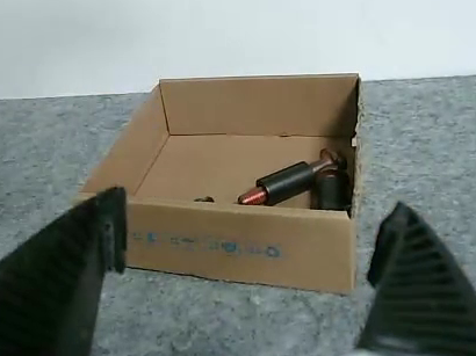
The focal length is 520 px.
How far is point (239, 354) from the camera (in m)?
0.247
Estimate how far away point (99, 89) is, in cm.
53.9
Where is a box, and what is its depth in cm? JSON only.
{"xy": [245, 251], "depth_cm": 27.2}
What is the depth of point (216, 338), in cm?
25.8
